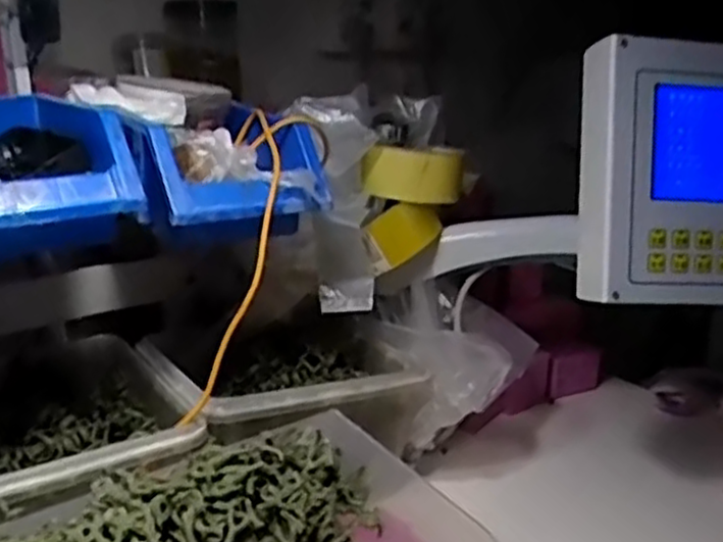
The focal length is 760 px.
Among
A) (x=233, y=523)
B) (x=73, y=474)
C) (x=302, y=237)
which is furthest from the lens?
(x=302, y=237)

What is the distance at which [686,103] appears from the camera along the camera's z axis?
0.511 metres

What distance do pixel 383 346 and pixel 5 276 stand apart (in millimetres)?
303

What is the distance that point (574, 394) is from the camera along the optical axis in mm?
825

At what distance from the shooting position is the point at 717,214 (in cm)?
53.3

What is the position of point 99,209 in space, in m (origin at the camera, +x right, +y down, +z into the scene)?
(-0.149, -0.035, 0.433)

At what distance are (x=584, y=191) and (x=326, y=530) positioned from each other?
0.973 ft

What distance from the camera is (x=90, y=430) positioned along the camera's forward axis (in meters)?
0.556

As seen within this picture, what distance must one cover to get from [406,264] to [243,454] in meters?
0.284

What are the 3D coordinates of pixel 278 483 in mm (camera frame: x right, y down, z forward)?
(-46, 117, 420)

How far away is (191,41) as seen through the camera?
2.799 ft

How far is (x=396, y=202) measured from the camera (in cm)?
63.6

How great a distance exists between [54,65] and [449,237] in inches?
18.36

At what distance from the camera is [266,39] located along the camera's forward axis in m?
0.967

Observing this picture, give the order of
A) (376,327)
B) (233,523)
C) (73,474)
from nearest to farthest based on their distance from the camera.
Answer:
(233,523) → (73,474) → (376,327)

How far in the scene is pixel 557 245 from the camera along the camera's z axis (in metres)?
0.665

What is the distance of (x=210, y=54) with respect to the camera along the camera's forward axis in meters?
0.833

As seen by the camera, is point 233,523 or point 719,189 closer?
point 233,523

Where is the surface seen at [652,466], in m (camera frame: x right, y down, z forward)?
(0.279, 0.188, 0.727)

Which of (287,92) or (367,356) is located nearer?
(367,356)

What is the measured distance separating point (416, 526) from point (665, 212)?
0.291 m

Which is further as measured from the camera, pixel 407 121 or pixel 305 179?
pixel 407 121

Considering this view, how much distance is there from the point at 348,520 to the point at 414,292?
0.275 metres
